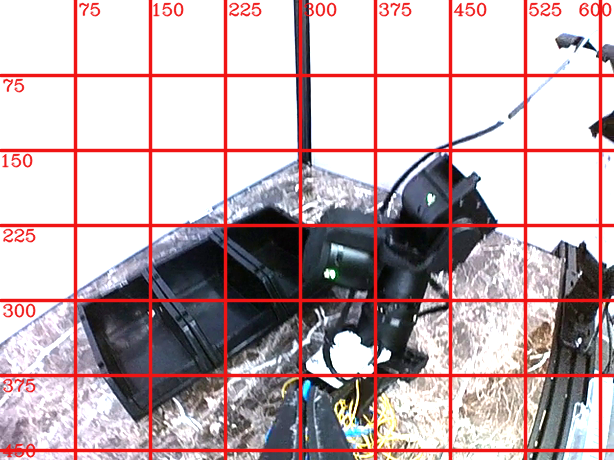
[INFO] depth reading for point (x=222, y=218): 68 cm.
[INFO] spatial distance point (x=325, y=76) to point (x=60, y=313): 81 cm.
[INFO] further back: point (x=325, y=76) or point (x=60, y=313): Point (x=325, y=76).
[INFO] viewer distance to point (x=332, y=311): 47 cm.
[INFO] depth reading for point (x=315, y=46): 77 cm.
